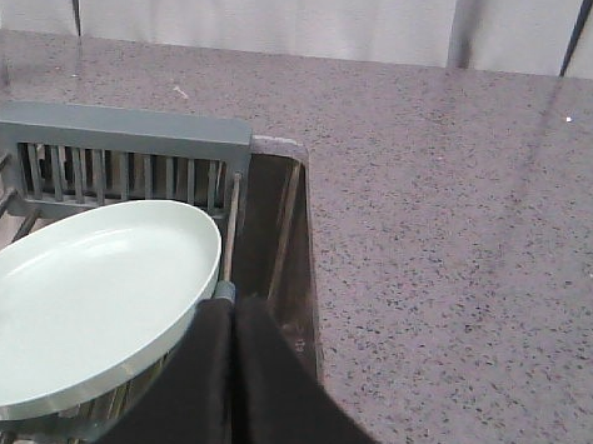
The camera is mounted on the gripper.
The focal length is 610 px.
> how far is the hand from the plate at the finger tips
Roughly is fine. Tell me briefly.
I estimate 28 centimeters.
